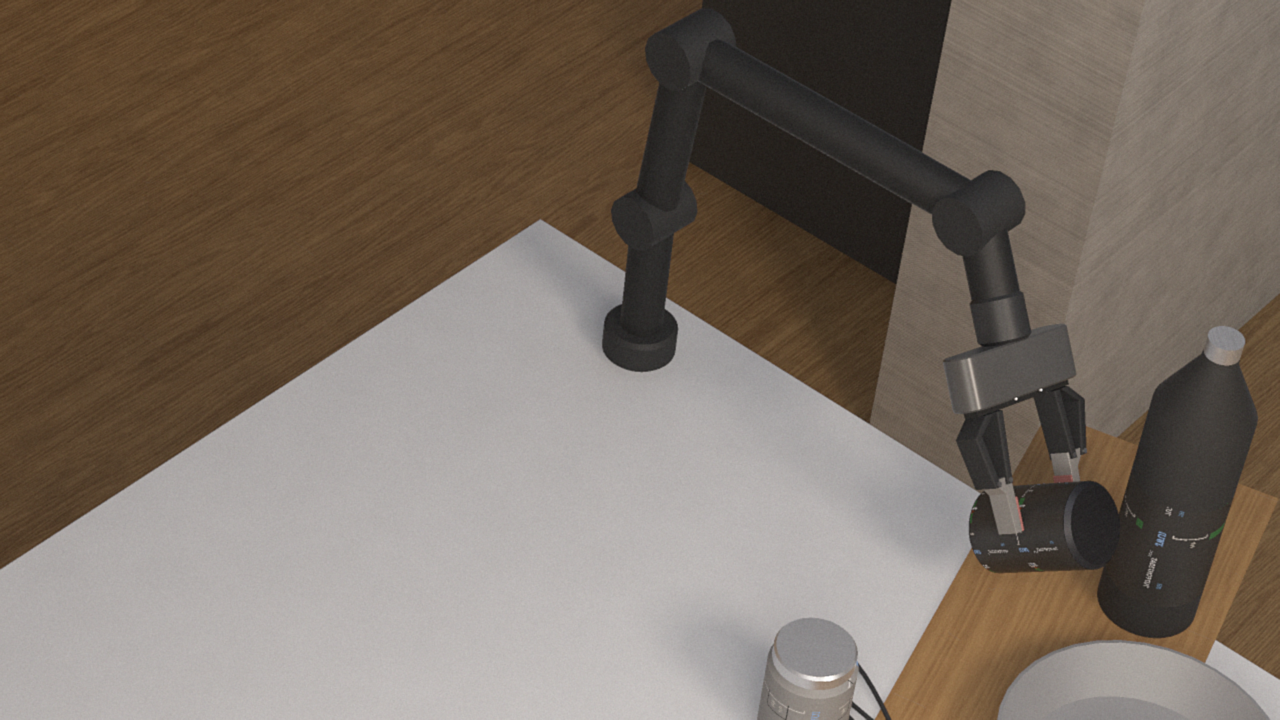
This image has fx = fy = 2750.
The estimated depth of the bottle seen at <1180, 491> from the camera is 2.28 m.
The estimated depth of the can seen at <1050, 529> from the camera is 2.27 m.
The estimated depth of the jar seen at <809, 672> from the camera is 2.20 m.
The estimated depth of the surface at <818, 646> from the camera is 2.22 m.
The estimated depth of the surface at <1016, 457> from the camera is 3.69 m.
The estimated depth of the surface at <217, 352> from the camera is 3.90 m.
